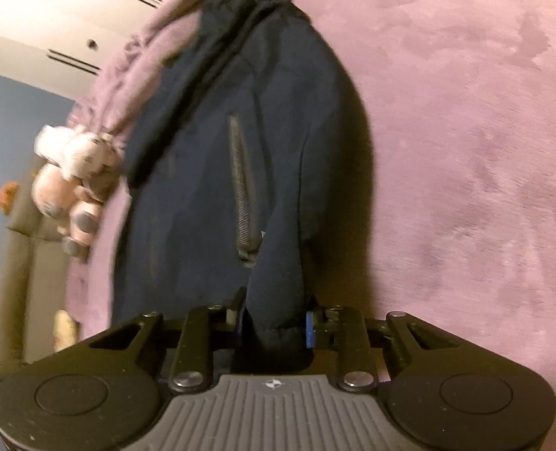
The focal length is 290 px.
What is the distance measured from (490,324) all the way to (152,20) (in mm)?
899

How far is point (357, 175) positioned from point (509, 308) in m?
0.113

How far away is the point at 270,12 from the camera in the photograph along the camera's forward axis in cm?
28.4

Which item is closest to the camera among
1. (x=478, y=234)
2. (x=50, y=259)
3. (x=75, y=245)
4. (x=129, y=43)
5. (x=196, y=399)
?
(x=196, y=399)

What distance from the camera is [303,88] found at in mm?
206

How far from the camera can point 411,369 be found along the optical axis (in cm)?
5.7

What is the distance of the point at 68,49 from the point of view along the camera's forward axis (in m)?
1.565

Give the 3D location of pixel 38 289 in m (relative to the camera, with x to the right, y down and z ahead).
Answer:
(-1.269, 0.336, 1.106)

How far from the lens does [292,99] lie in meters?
0.210

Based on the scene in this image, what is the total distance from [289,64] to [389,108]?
115 mm

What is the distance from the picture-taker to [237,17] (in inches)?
11.85

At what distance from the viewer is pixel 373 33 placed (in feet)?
0.598

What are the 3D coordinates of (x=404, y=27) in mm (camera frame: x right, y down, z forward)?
(93, -145, 158)

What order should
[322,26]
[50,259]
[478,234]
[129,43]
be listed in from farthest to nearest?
1. [50,259]
2. [129,43]
3. [322,26]
4. [478,234]

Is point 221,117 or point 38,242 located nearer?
point 221,117

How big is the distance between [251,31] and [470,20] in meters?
0.265

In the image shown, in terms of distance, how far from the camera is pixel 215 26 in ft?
1.069

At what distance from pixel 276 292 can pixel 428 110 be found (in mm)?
128

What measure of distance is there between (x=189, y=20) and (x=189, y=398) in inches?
31.19

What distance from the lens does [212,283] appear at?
0.206 meters

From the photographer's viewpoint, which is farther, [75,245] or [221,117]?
[75,245]

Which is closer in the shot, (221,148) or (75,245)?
(221,148)

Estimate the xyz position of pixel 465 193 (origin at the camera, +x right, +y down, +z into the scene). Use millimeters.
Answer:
(89, -15, 115)
